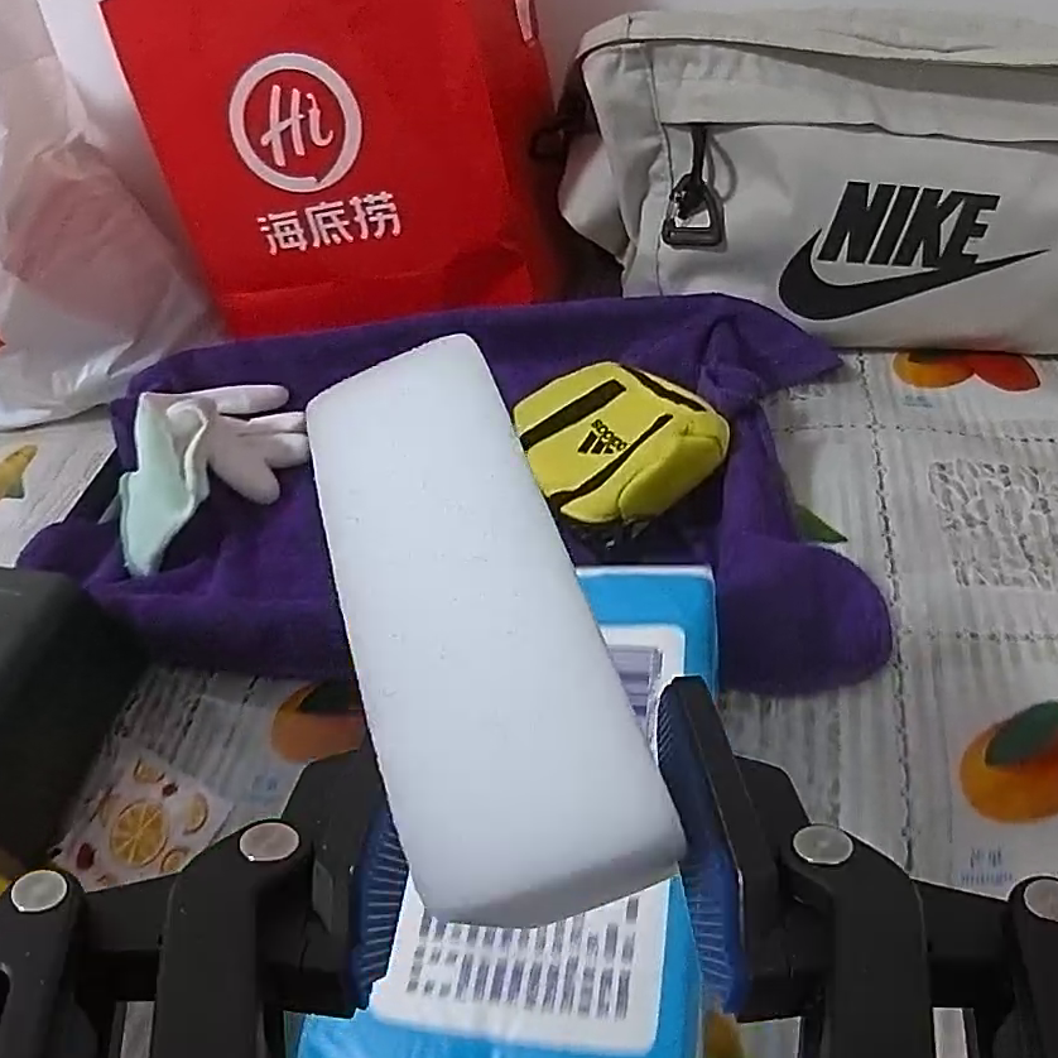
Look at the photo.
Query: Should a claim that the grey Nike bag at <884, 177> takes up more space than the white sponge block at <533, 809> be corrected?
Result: no
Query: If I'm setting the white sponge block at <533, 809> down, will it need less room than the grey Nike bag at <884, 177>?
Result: yes
